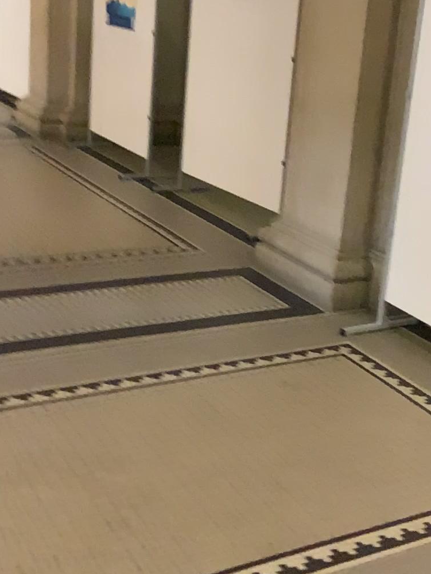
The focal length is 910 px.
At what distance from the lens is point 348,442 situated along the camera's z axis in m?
3.00

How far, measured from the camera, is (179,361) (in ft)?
11.5

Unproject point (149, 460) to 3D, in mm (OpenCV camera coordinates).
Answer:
(-194, 514, 2800)

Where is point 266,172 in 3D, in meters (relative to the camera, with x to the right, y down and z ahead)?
(0.27, -0.61, 4.78)

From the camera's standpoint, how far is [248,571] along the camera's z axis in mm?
2332

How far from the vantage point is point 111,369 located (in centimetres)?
338

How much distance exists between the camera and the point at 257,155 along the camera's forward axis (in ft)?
16.0

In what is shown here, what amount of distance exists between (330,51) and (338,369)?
1495mm

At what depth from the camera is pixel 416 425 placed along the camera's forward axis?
3.15 meters

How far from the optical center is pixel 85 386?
10.6ft

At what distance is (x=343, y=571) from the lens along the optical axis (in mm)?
2363

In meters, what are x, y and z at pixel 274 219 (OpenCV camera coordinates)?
(0.30, -0.35, 4.67)

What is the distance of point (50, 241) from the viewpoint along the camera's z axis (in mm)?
4739
